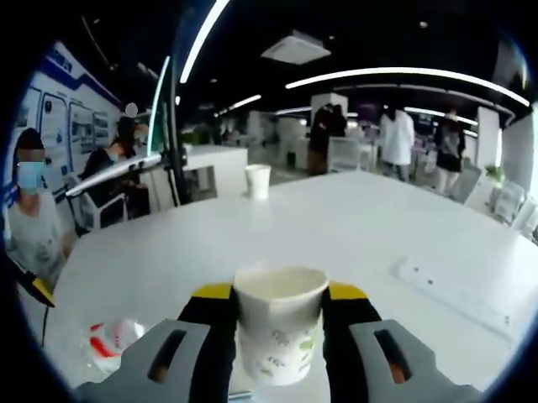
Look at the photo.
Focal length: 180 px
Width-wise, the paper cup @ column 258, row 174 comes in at 5.5 centimetres.
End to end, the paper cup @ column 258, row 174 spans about 9.0 centimetres.
